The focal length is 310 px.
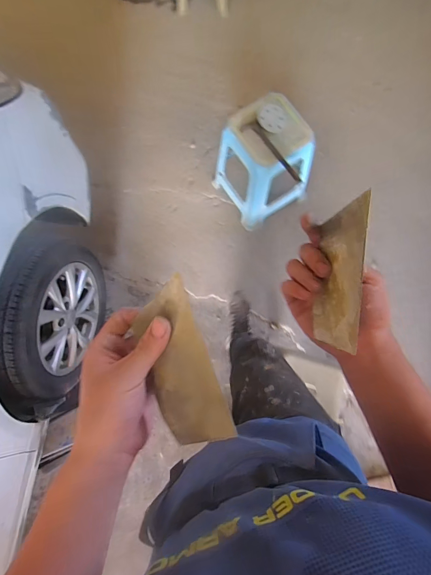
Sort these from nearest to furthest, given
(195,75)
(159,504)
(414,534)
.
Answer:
(414,534) < (159,504) < (195,75)

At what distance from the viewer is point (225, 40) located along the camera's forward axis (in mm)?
1991

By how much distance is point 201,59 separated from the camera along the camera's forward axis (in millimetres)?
1966

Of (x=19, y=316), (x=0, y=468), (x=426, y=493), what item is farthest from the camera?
(x=19, y=316)

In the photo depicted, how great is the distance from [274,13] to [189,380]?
2.454 metres

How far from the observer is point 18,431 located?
87.3 cm

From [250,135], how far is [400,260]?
4.078ft

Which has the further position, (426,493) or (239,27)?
(239,27)

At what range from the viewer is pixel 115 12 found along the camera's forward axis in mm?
2106

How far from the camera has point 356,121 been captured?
1992 mm

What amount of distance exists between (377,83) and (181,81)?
1.158 metres

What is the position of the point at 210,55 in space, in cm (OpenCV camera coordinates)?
(-2.8, -145.0, 196.5)

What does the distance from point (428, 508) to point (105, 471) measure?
267 mm

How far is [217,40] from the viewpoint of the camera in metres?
2.001

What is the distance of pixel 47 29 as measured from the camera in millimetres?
1995

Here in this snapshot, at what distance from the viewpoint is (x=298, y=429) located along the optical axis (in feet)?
1.758

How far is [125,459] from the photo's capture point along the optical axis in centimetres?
28.1

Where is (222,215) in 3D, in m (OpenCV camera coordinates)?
(0.038, -0.391, 1.716)

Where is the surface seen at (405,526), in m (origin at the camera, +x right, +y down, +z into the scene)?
(0.143, 0.180, 0.237)

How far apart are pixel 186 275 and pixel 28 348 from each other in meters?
0.805

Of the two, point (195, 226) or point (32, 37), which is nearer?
point (195, 226)

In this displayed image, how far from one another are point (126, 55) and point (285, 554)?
248.6 cm

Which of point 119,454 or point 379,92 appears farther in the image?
point 379,92
